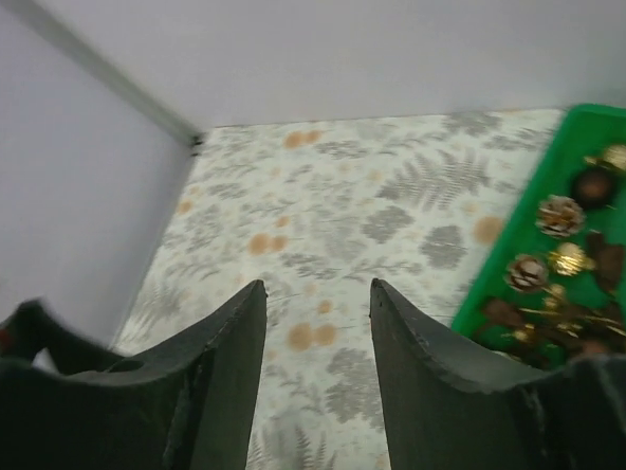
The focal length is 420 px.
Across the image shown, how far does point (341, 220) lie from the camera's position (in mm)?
624

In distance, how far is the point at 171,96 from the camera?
2.690ft

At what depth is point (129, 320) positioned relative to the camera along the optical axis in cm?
77.1

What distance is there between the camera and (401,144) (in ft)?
2.053

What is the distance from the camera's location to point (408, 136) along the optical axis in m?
0.625

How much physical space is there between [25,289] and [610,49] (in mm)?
900

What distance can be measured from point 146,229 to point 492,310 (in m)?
0.711

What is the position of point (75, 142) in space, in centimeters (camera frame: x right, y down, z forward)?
(-42.6, -16.6, 74.7)

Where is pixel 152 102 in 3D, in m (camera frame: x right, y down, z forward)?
(-0.324, -0.268, 0.841)

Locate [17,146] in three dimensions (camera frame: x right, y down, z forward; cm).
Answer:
(-48.0, -14.3, 67.5)

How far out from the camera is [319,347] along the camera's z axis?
556 mm

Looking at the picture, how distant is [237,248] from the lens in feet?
2.320

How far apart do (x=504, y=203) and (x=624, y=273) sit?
0.486 ft

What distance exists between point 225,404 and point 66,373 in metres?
0.418

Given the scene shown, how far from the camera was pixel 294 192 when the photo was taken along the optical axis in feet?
2.279

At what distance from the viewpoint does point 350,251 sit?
593mm

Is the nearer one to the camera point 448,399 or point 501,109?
point 448,399

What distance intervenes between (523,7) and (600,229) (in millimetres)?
247

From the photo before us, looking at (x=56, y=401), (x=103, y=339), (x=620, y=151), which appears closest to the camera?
(x=56, y=401)

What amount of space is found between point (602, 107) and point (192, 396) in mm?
522

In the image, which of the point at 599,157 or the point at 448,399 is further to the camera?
the point at 599,157

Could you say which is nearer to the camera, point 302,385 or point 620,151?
point 620,151

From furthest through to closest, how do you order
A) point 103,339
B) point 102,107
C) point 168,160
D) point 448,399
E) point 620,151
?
point 168,160 > point 103,339 > point 102,107 > point 620,151 > point 448,399
